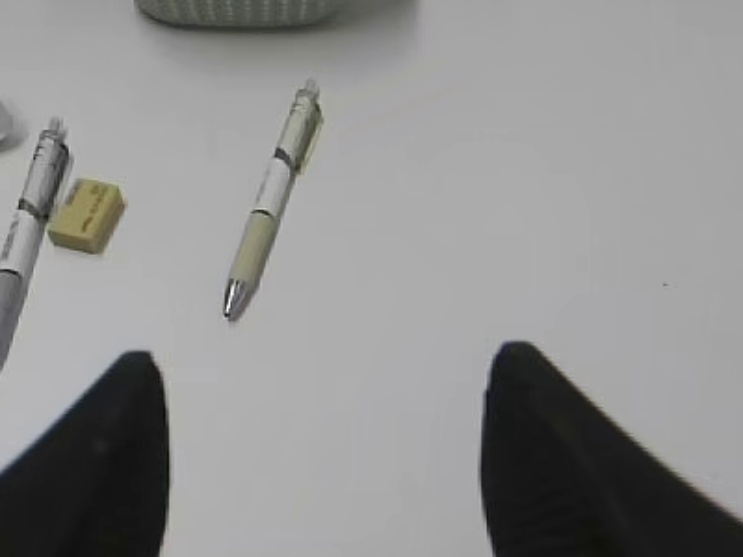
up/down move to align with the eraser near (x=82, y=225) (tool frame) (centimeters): down: 9.1
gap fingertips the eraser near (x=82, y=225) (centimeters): 30.1
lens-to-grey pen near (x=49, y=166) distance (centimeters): 42.3
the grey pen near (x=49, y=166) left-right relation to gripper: left
